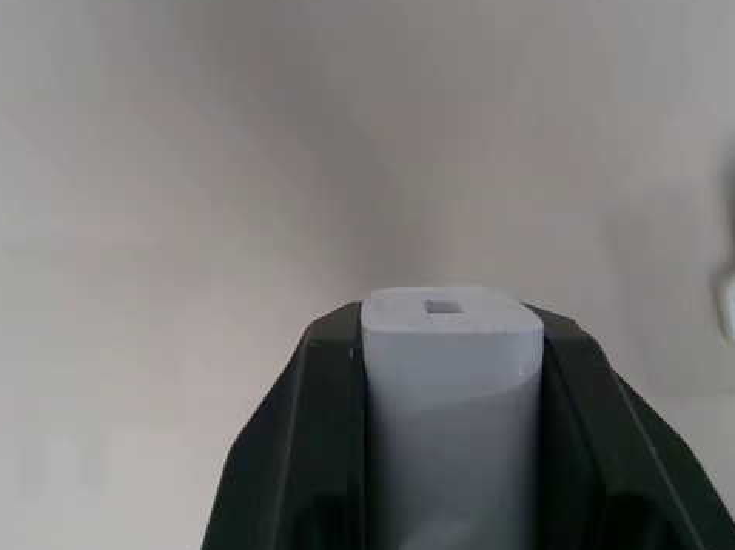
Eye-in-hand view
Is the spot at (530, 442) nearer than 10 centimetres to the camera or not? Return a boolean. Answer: True
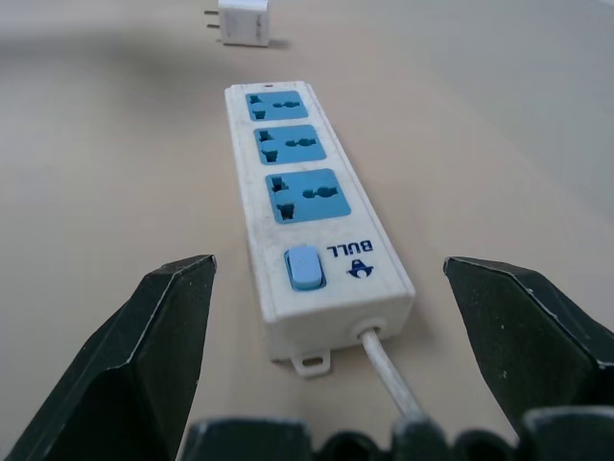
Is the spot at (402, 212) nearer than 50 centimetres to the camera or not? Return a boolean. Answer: True
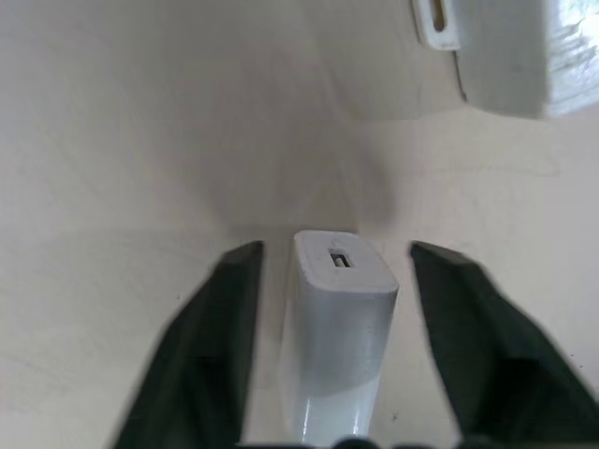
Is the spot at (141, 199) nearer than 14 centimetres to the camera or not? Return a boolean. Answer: True
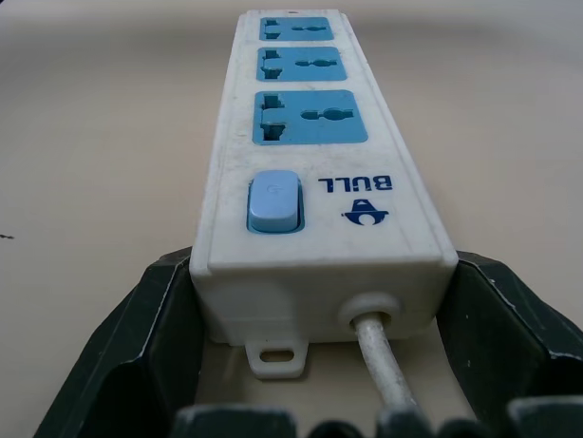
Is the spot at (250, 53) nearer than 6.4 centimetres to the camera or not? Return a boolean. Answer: False
